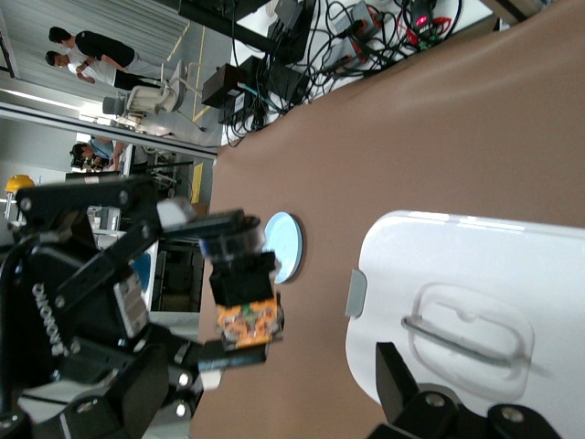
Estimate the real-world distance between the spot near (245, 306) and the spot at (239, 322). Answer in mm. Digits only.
9
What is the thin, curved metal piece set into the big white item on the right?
It looks like a handle.
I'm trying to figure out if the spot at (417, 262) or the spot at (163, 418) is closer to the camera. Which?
spot at (163, 418)
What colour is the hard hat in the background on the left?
Yellow.
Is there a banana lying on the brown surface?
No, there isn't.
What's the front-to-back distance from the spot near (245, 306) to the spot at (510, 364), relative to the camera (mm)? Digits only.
145
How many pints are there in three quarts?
There are six pints in three quarts.
